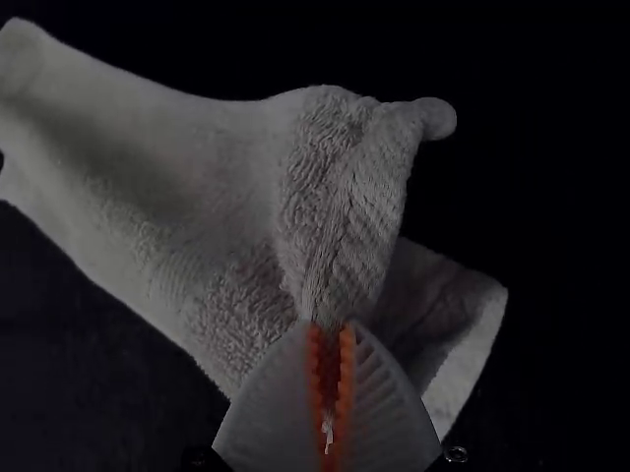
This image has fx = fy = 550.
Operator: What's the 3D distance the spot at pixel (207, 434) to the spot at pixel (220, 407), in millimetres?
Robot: It's about 19 mm.
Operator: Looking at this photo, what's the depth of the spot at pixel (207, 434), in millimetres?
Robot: The depth is 254 mm.
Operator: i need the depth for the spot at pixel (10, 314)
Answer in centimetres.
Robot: I'd estimate 39.3 cm.
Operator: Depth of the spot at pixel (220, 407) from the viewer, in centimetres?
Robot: The spot at pixel (220, 407) sits about 25.0 cm away.
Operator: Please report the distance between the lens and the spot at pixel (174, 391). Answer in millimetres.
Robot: 268 mm.
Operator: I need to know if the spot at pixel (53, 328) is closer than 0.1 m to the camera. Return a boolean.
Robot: False
